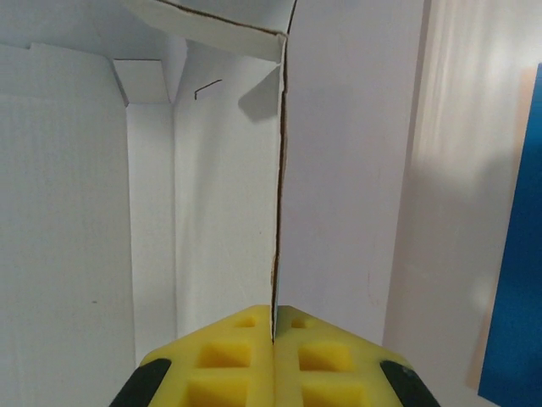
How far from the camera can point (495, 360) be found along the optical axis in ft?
1.371

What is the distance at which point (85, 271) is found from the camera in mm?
192

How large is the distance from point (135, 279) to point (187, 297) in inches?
1.43

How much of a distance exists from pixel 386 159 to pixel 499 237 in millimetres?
169

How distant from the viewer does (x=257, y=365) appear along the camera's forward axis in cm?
6.2

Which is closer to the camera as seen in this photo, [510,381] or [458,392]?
[510,381]

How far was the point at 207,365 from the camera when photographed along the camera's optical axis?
70 mm

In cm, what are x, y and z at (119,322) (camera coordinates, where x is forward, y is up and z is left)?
(21.1, -7.6, 9.5)

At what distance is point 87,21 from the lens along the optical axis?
174mm

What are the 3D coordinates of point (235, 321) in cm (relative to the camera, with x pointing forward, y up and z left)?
(8.0, -2.8, 0.8)

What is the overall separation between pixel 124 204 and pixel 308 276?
208 millimetres

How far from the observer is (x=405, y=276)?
1.628 feet

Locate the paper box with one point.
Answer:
[212, 195]

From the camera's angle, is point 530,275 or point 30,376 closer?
point 30,376

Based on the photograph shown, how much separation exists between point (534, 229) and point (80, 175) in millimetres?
463

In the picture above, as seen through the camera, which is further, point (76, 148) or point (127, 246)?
point (127, 246)

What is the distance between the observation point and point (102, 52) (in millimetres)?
181

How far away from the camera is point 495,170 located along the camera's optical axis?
0.410 meters
